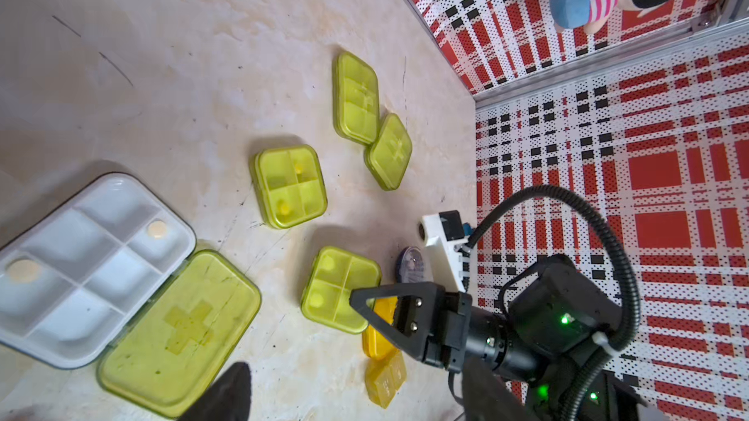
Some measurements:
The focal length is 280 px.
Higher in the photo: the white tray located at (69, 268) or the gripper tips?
the white tray located at (69, 268)
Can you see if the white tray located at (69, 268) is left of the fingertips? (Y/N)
Y
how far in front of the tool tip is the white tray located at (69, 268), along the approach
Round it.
7 centimeters
